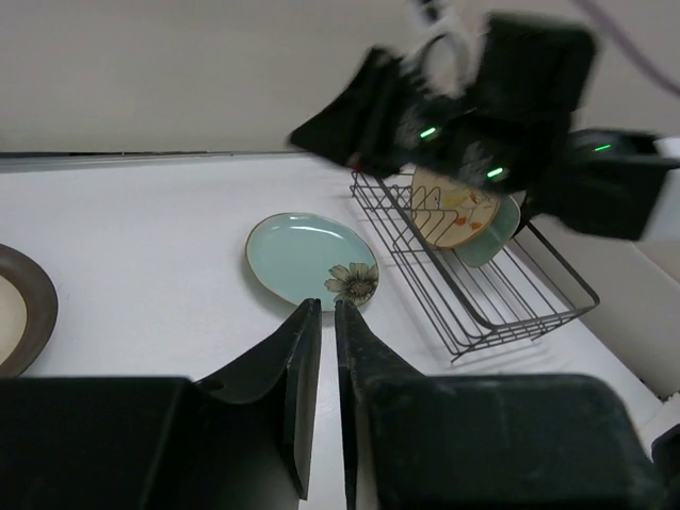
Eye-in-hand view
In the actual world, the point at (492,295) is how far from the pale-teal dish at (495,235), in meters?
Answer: 0.112 meters
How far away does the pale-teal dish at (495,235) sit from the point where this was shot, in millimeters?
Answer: 656 millimeters
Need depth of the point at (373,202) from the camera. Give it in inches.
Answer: 31.0 inches
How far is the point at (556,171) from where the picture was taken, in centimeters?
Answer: 27.2 centimeters
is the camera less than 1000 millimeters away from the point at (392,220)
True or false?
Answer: True
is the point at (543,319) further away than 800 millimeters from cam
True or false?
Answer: False
